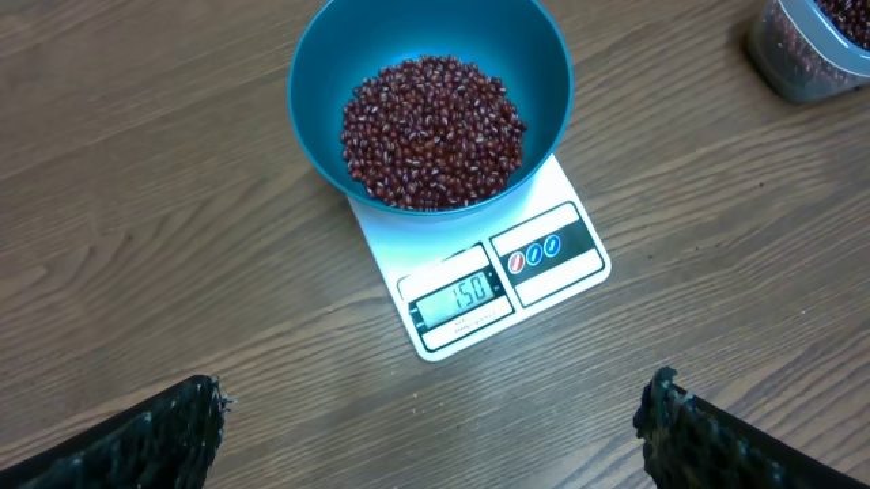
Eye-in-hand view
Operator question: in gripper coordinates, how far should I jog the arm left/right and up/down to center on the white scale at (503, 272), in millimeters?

48 mm right / 83 mm down

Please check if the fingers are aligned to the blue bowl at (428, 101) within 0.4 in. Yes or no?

no

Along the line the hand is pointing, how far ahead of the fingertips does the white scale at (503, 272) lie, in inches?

8.0 in

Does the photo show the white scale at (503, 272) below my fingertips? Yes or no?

no

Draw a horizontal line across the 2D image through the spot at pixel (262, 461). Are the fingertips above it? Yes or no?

yes

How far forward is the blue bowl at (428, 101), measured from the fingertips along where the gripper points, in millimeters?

253 mm

